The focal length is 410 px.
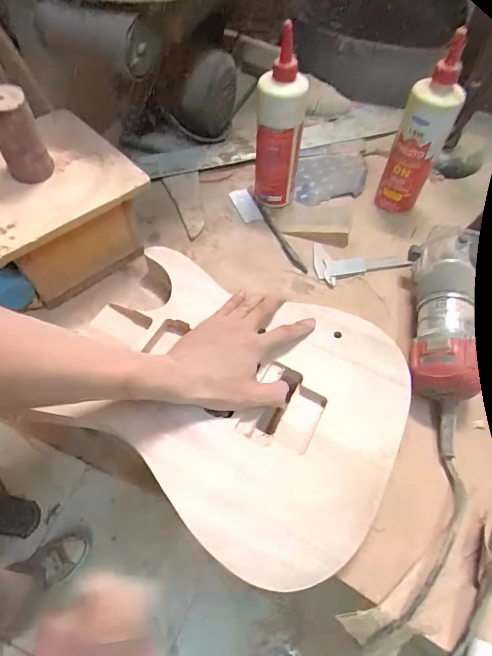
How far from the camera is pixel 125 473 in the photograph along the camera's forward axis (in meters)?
1.10

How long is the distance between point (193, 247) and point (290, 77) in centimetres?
25.1

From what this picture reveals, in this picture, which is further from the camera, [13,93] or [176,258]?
[176,258]

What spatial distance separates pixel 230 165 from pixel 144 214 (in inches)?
6.82

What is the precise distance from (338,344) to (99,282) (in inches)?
13.19

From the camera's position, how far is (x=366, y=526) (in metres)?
0.38

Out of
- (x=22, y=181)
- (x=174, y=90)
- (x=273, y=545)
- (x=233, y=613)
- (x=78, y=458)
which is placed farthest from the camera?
(x=78, y=458)

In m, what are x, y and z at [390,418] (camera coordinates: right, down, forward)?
(0.151, 0.095, 0.428)

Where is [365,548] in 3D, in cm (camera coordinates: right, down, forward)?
(11.8, 21.7, 40.2)

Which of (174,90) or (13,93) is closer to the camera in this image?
(13,93)

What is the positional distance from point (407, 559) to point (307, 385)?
19.1 centimetres

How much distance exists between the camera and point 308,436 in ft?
1.37

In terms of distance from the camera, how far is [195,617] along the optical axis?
940 mm

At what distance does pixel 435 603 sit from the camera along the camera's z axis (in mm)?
376

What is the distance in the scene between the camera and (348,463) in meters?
0.40

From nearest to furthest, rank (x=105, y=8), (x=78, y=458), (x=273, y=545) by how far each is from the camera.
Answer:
1. (x=273, y=545)
2. (x=105, y=8)
3. (x=78, y=458)

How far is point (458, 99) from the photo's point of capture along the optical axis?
507 millimetres

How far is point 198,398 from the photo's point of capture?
0.40m

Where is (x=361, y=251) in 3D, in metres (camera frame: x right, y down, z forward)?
(0.175, -0.117, 0.623)

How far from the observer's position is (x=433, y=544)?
15.81 inches

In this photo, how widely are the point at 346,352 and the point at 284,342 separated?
74 millimetres

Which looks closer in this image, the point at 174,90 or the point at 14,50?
the point at 174,90

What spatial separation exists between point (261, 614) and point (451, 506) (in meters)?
0.71
